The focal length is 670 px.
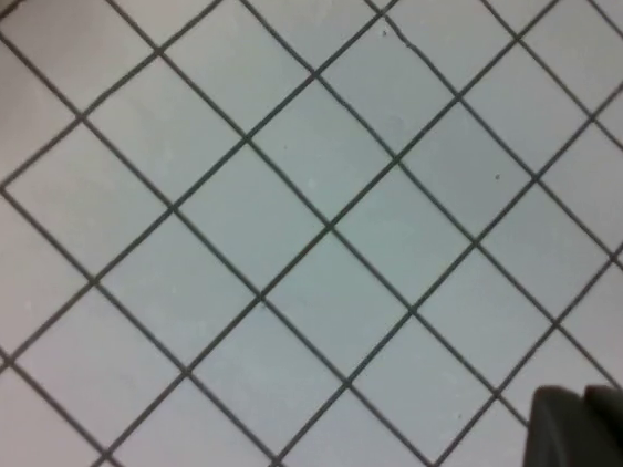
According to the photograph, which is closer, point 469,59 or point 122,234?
point 122,234

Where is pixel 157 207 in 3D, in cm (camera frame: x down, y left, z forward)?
(-1.1, 6.7, 29.2)

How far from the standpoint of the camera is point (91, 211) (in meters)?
0.29

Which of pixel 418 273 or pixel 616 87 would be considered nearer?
pixel 418 273

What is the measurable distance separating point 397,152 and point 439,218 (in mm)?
37

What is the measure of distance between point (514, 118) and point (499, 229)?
5.4 centimetres

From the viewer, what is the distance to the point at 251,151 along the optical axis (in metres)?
0.30

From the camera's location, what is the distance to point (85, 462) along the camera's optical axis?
271 mm

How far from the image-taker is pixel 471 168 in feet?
1.04

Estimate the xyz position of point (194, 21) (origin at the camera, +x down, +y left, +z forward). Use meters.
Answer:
(-0.095, 0.052, 0.306)

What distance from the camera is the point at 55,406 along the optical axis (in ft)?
0.89

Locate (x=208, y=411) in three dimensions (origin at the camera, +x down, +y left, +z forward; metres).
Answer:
(0.075, 0.044, 0.283)

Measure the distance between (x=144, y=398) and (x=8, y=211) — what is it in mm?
95

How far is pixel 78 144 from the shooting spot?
289mm

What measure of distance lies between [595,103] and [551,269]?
3.44 inches

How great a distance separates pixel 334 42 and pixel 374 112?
0.122ft

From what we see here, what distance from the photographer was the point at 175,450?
0.28 metres

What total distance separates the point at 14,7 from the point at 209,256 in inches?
5.25

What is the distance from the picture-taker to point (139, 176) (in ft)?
0.96

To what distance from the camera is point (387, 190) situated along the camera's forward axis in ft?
1.02
